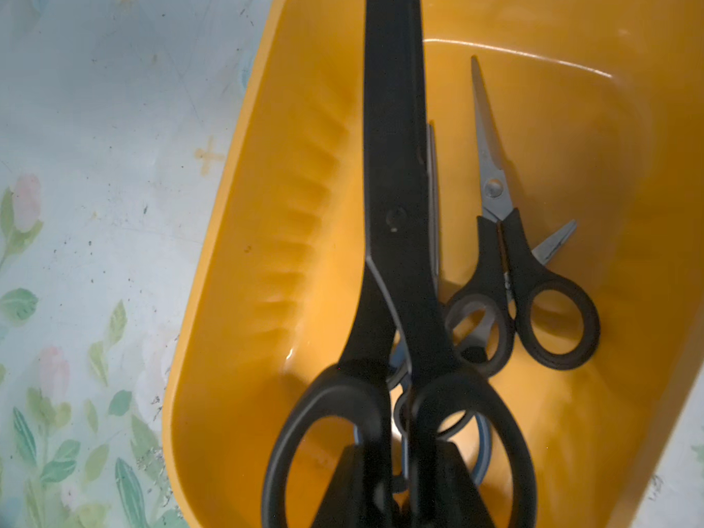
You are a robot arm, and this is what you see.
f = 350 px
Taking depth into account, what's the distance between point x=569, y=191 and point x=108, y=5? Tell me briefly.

Around 34.2 cm, point to point.

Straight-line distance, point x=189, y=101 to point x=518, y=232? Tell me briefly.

I'd say 22.3 cm.

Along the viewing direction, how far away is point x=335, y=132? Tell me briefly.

Estimated at 18.2 cm.

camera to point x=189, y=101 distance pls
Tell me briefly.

Around 24.4 cm.

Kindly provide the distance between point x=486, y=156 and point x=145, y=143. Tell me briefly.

Estimated: 23.4 cm.

